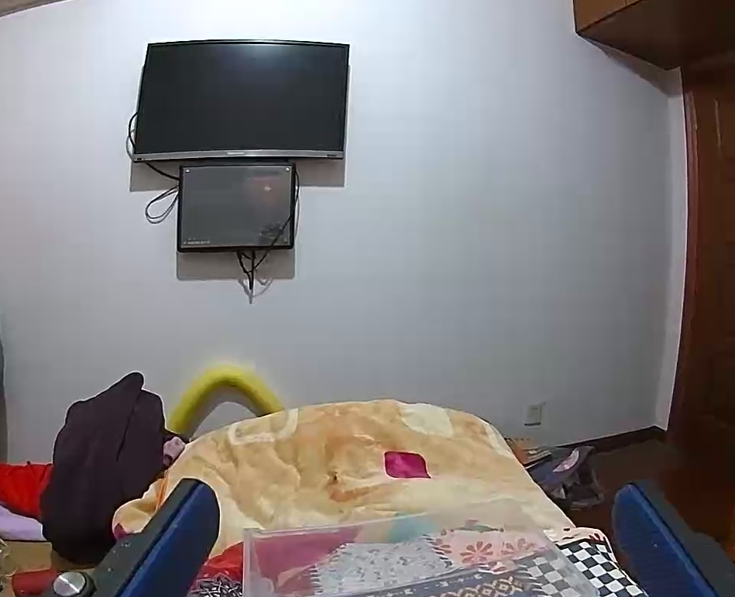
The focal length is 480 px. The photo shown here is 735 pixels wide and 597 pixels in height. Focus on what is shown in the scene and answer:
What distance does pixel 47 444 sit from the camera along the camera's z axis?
1468 mm

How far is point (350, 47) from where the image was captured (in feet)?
5.360

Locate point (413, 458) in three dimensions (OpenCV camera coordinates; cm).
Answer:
(8.9, 31.6, 90.2)

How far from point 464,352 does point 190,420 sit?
1085 millimetres

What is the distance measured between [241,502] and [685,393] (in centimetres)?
224.8

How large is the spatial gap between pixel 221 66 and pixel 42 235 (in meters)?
0.859

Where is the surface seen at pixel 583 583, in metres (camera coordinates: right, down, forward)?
(0.160, 0.213, 0.284)

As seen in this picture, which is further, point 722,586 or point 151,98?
point 151,98

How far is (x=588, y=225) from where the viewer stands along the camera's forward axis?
77.20 inches

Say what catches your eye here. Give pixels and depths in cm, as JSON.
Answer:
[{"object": "peach blanket", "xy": [355, 459], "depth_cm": 87.5}, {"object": "TV", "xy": [244, 98], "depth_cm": 149.7}, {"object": "dark garment", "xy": [104, 459], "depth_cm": 80.1}]

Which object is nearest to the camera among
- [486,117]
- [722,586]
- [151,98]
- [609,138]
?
[722,586]

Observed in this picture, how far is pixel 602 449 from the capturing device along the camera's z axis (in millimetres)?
2116

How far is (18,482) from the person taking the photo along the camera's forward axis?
2.785ft

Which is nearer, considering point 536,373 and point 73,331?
point 73,331

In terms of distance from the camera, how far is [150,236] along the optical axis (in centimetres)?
153.1

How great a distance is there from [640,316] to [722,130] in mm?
1064

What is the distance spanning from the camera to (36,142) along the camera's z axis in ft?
4.514

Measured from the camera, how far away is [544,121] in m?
1.856
